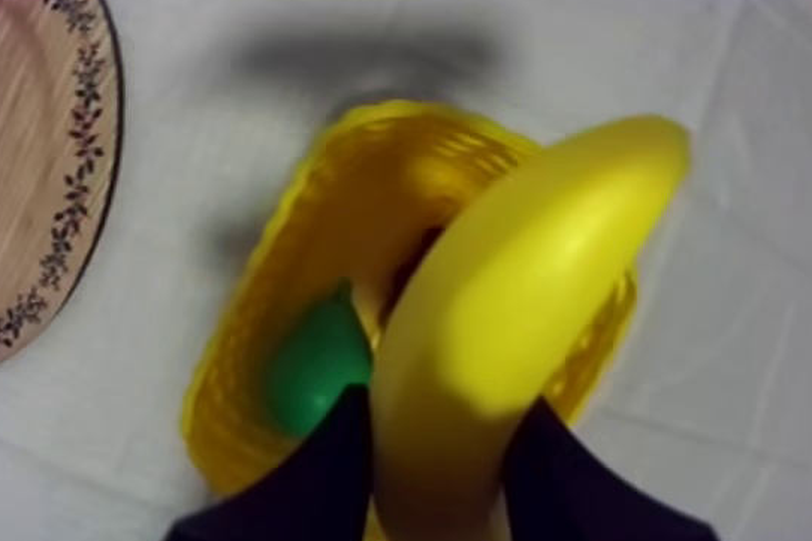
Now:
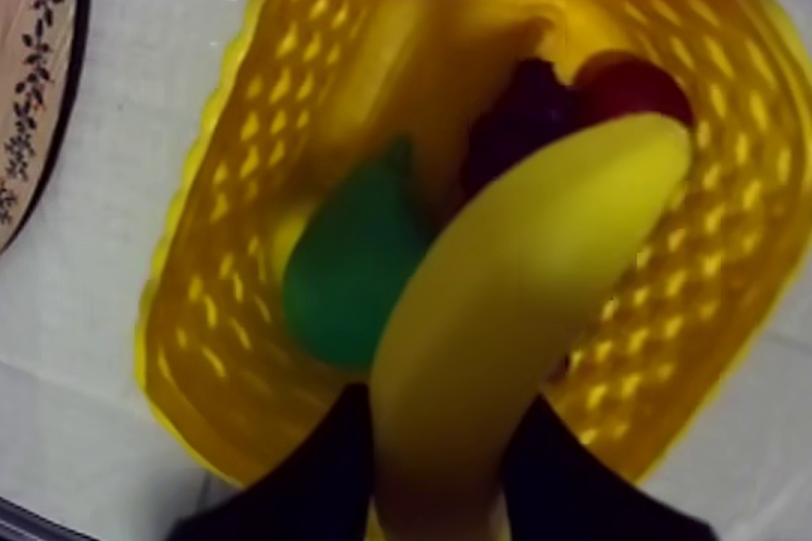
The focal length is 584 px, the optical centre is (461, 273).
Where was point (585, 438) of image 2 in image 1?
hidden
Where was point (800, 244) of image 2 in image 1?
[613, 338]
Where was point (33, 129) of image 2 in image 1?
[68, 251]
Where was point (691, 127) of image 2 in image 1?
hidden
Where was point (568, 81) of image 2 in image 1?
hidden
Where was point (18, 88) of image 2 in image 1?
[57, 217]
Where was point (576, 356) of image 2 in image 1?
hidden
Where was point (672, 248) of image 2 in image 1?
hidden
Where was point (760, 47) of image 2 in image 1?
hidden
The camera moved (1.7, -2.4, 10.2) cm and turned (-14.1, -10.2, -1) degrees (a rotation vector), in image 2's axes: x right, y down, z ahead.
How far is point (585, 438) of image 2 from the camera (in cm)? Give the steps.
Same point in image 1: hidden, so can't triangulate
Depth by eye: about 22.5 cm
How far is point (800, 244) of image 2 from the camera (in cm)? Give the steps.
Same point in image 1: (613, 338)
Lens distortion: too large to triangulate
Depth by eye: about 16.1 cm
